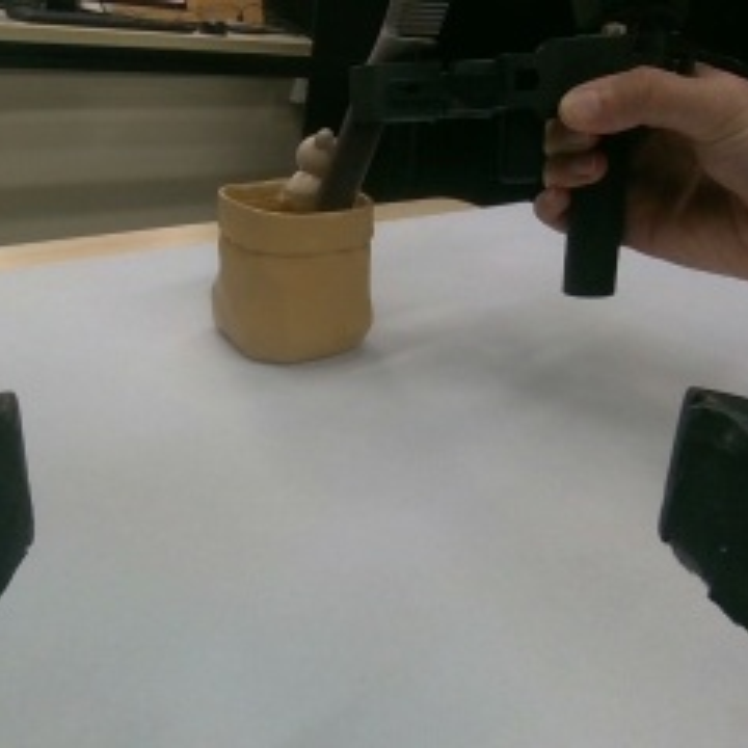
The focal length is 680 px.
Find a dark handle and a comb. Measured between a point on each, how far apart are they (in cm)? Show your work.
Dark handle: pixel (596, 225), depth ≈ 30.4 cm
Comb: pixel (356, 132), depth ≈ 31.1 cm
Offset in the image plane ≈ 11.7 cm
Depth offset = 31.1 - 30.4 = 0.7 cm
Total distance = √(offset in the image plane² + depth offset²) = √(11.7² + 0.7²) = 11.7 cm
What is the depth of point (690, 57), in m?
0.261
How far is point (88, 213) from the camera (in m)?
1.595
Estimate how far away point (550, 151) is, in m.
0.298
